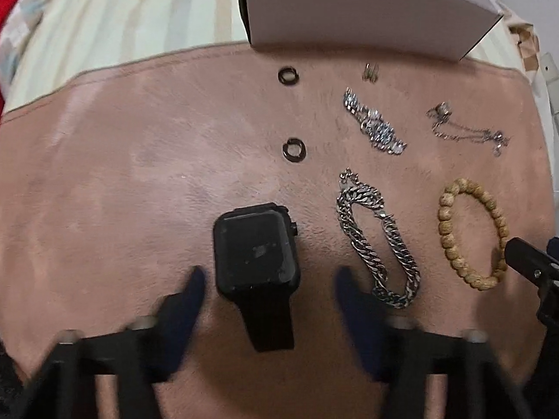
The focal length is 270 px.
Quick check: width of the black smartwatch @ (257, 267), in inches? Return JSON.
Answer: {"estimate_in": 1.3}
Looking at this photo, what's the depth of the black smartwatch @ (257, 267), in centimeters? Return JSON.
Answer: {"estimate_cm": 10.1}
